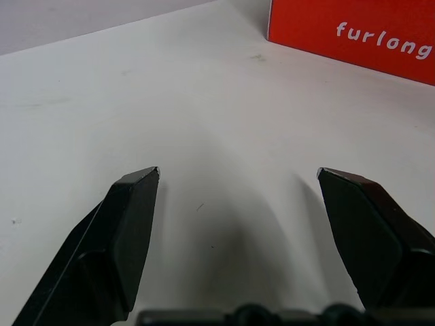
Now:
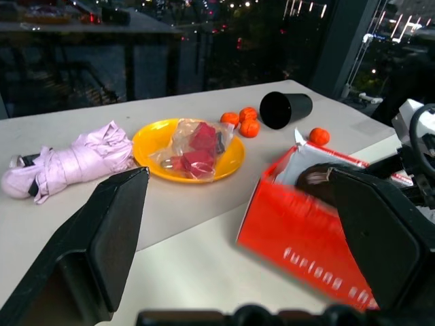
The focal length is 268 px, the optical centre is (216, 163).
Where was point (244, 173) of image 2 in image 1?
out of view
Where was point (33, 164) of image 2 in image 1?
out of view
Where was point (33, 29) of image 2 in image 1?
out of view
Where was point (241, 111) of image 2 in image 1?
out of view
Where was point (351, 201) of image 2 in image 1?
on the gripper
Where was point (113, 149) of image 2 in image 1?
out of view
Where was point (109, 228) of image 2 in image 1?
on the gripper
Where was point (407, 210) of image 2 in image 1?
on the gripper
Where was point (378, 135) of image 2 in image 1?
out of view
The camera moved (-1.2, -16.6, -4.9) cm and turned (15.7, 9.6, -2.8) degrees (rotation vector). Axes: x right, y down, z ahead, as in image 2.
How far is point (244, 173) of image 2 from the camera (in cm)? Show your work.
In image 1: out of view, so can't triangulate
Depth ~ 44.0 cm
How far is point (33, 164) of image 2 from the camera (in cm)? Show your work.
In image 1: out of view, so can't triangulate
Depth ~ 32.8 cm
